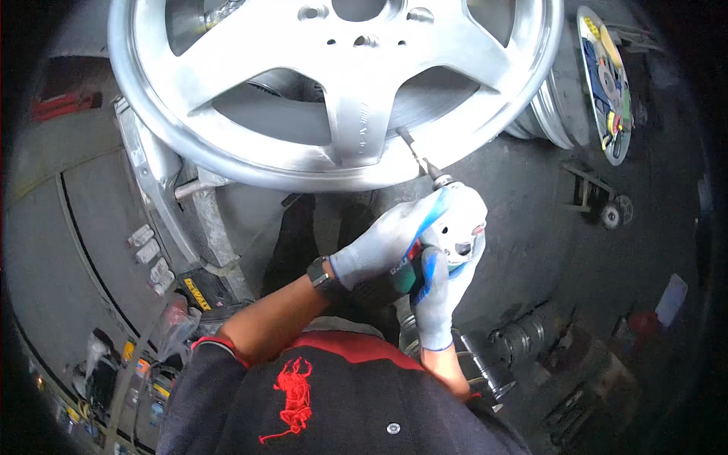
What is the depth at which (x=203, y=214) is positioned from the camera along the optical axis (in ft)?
3.457

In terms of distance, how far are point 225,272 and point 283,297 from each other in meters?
0.306

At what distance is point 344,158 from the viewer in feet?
1.037

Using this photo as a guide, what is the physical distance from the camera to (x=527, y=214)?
1.329 metres

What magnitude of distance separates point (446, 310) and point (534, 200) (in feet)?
5.134

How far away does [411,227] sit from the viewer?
23.9 centimetres

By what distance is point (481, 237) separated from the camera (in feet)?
0.871

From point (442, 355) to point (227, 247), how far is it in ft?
3.990

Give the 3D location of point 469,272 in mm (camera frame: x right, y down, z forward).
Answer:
(143, 52, 273)

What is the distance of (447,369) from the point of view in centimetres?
30.0

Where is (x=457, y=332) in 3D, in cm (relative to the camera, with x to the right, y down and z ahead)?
(71.6, 72.0, 145.8)

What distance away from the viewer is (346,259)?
269 millimetres

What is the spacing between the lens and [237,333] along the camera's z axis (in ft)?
0.829

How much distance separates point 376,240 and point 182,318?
1164mm

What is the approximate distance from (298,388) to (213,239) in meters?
1.212

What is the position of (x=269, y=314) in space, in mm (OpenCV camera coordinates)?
(-110, 101, 260)

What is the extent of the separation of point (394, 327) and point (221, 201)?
41.18 inches

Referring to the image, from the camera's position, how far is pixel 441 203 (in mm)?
231
